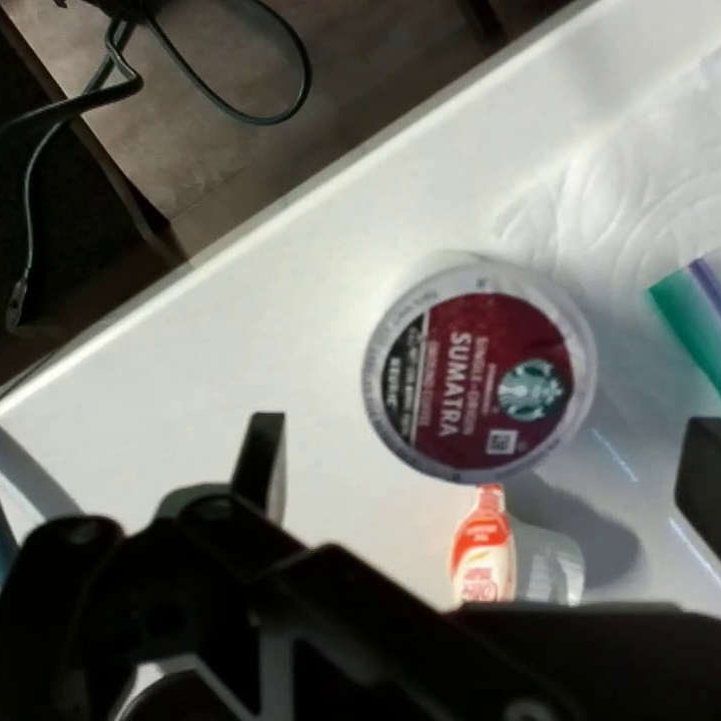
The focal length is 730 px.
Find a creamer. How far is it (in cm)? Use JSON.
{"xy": [484, 555], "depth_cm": 20.3}
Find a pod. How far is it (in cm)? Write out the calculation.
Location: (482, 374)
Opposite edges: (390, 450), (567, 297)
Span in pixels = sqrt((567 - 390)^2 + (450 - 297)^2) = 234 px
Real span: about 5.0 cm
Distance from the camera = focal length * real span / span in pixels = 730 * 5.0 / 234 = 15.6 cm
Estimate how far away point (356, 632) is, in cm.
8.2
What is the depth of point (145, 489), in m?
0.21
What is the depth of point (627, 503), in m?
0.22
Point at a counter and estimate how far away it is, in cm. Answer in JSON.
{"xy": [258, 341], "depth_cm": 19.7}
